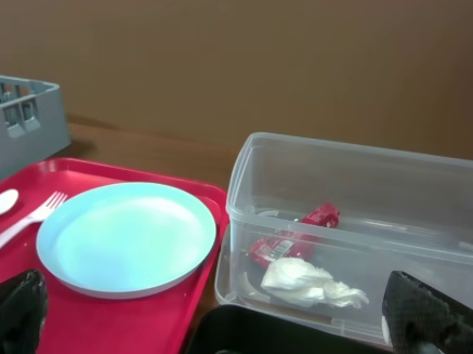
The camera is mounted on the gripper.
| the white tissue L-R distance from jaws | Right 3 inches |
